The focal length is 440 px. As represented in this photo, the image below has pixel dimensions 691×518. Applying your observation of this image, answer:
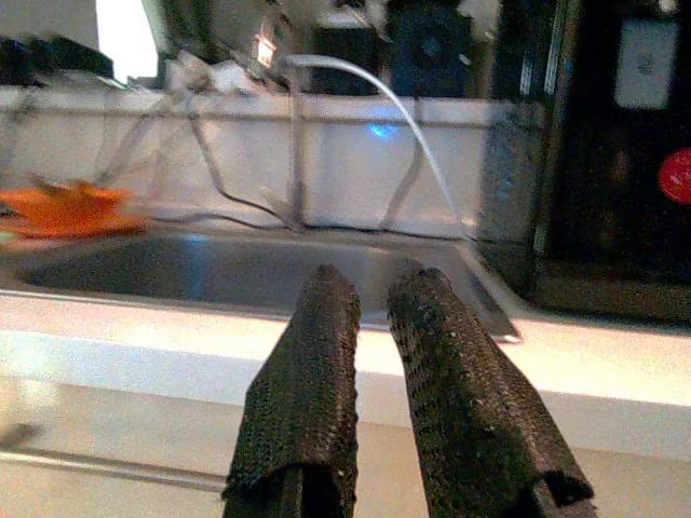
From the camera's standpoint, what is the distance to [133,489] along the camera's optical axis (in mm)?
331

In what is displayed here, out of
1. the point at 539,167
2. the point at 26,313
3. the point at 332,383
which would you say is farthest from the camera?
the point at 539,167

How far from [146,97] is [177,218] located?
22.9cm

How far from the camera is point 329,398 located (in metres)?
0.062

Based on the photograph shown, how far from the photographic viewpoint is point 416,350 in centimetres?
7.9

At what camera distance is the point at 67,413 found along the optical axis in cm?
31.8

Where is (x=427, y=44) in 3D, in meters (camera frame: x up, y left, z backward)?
(0.363, -0.142, -0.754)

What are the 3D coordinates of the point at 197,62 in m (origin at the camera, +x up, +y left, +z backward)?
(0.332, 0.259, -0.750)

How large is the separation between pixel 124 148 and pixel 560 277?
2.596 feet

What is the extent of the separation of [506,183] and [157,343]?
0.395m

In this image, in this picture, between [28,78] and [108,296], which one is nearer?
[108,296]

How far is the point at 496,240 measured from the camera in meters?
0.533

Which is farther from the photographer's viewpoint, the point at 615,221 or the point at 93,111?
the point at 93,111

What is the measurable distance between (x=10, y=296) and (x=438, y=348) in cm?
42.2

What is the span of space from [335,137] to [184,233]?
31.4cm

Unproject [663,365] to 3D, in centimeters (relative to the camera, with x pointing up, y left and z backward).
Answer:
(-7.4, -20.9, -28.3)

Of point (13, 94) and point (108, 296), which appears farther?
point (13, 94)

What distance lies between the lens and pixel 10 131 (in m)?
0.867

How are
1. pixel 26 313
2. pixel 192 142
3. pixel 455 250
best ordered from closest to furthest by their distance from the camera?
pixel 26 313
pixel 455 250
pixel 192 142

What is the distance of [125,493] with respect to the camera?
0.333 metres

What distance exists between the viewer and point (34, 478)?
13.47 inches

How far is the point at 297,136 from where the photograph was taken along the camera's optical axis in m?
0.725

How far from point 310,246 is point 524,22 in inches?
16.25
